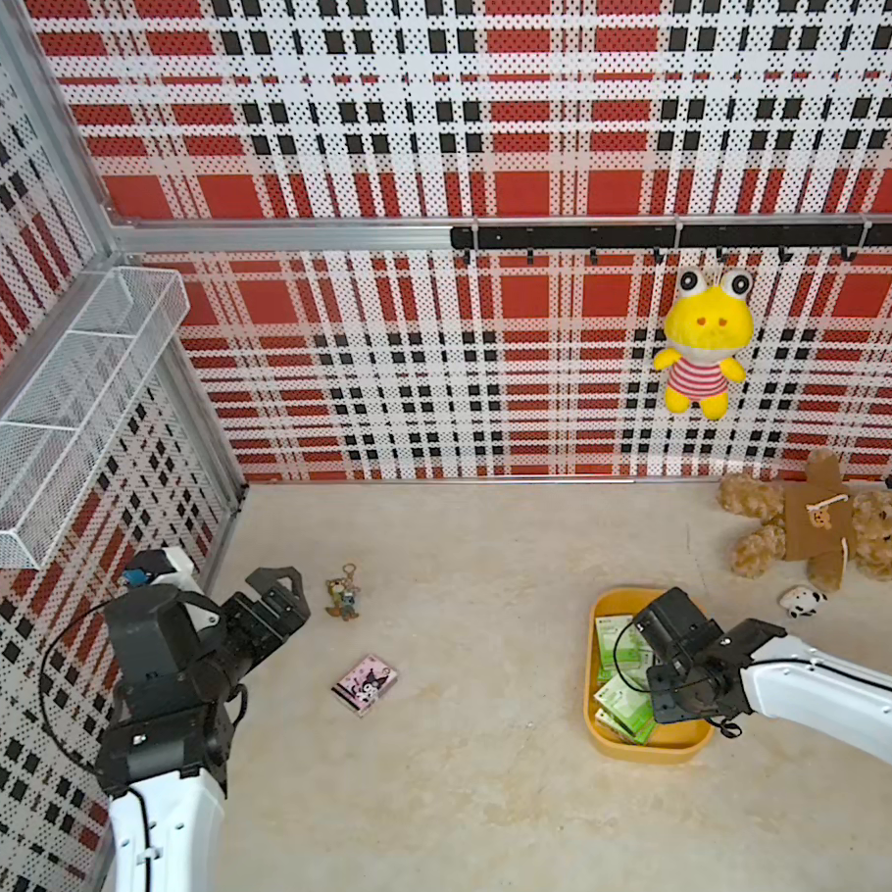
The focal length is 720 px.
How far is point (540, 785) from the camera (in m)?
0.909
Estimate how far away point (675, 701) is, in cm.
81.0
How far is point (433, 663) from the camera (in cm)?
102.1
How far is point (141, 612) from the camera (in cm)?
55.3
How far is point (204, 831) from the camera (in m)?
0.495
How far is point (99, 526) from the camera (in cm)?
91.4
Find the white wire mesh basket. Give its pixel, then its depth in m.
(10, 500), 0.704 m
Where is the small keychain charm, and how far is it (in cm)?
(344, 602), 107.0 cm
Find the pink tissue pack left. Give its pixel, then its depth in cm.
(370, 679), 97.1 cm
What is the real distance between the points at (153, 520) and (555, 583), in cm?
59.7
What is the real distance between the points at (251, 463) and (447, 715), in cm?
60.9
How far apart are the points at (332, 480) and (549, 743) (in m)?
0.634
